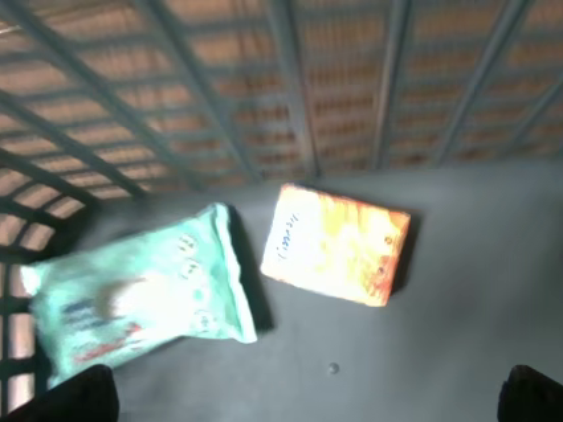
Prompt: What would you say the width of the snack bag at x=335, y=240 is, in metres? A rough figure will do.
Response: about 0.07 m

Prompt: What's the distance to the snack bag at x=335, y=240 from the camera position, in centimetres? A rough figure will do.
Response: about 24 cm

